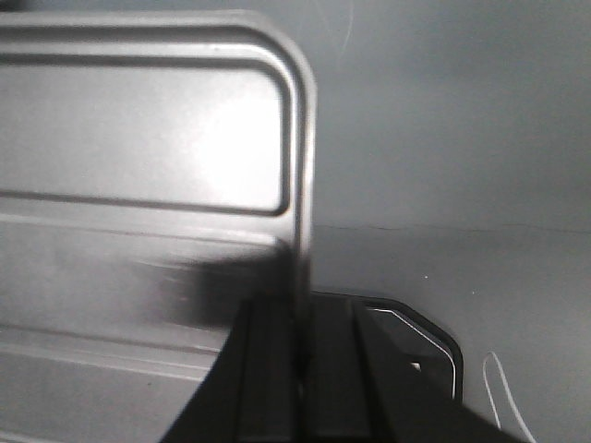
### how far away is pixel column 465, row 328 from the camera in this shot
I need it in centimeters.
Close to 101.4 cm.

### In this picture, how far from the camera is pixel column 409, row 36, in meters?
0.885 m, roughly.

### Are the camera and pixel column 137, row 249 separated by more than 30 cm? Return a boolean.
False

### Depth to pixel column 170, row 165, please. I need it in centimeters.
Approximately 12.9 cm.

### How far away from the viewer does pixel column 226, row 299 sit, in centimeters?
About 13.5 cm.

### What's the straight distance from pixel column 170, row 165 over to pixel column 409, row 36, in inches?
My estimate is 33.8 in.

